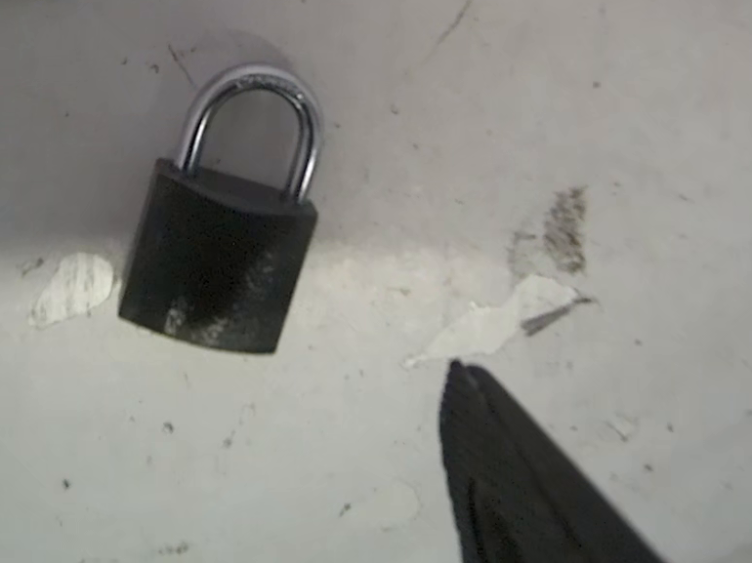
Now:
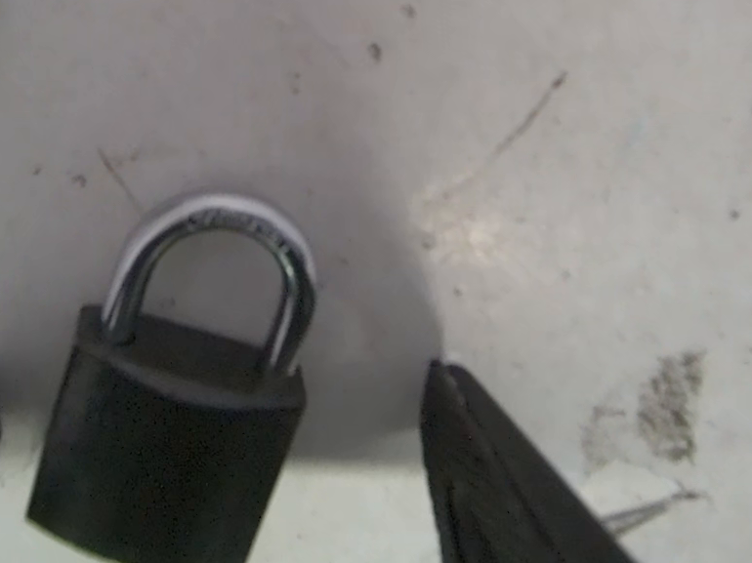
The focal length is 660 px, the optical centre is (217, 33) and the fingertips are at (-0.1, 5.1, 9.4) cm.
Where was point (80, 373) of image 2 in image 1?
[161, 196]
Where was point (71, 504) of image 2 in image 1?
[154, 300]
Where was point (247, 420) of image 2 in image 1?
[279, 224]
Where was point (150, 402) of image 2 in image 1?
[213, 213]
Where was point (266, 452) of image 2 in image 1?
[292, 251]
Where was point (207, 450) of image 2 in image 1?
[253, 247]
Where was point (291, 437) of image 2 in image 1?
[309, 242]
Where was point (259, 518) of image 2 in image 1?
[287, 304]
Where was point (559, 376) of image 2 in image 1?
[488, 209]
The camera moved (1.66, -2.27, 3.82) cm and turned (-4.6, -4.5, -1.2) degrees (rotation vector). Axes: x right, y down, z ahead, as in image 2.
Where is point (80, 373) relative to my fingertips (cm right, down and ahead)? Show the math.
In image 1: (161, 196)
Lens distortion: small
Without the rotation = (161, 196) rotated by (4.6, 4.5, 1.2) degrees = (211, 140)
Parallax in y = 140 - 373 = -233 px
Pixels from centre = 140 - 33 = 107 px
Depth = (focal length * move down - pixels from centre * move ahead) / parallax = (660 * (-2.27) - 107 * 3.82) / (-233) = (-1498.2 - 408.74) / (-233) = -1906.94 / (-233) = 8.2 cm
Right of the camera: about -1.7 cm
Down from the camera: about 4.0 cm
Offset = (right, down, depth) - fingertips = (-1.7, 4.0, 8.2) - (-0.1, 5.1, 9.4) = (-1.6, -1.1, -1.2) cm
Between the fingers? maybe
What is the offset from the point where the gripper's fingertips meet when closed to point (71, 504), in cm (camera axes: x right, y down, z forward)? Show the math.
In image 1: (154, 300)
Lens distortion: small
Without the rotation = (154, 300) rotated by (4.6, 4.5, 1.2) degrees = (202, 238)
Parallax in y = 238 - 504 = -266 px
Pixels from centre = 238 - 33 = 205 px
Depth = (focal length * move down - pixels from centre * move ahead) / parallax = (660 * (-2.27) - 205 * 3.82) / (-266) = (-1498.2 - 783.1) / (-266) = -2281.3 / (-266) = 8.6 cm
Right of the camera: about -1.9 cm
Down from the camera: about 5.7 cm
Offset = (right, down, depth) - fingertips = (-1.9, 5.7, 8.6) - (-0.1, 5.1, 9.4) = (-1.8, 0.6, -0.8) cm
Between the fingers? yes
